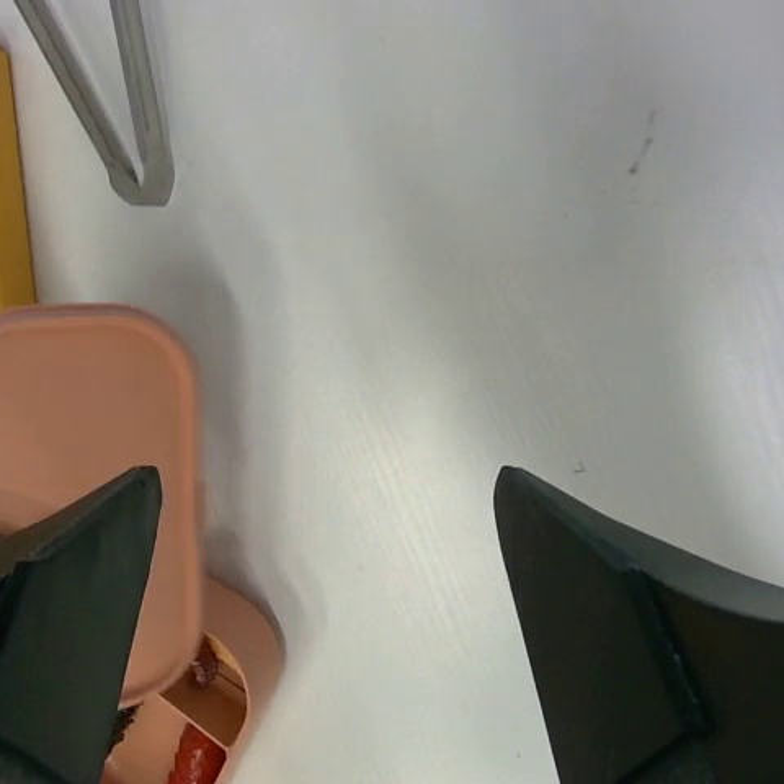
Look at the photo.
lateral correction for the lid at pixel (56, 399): left
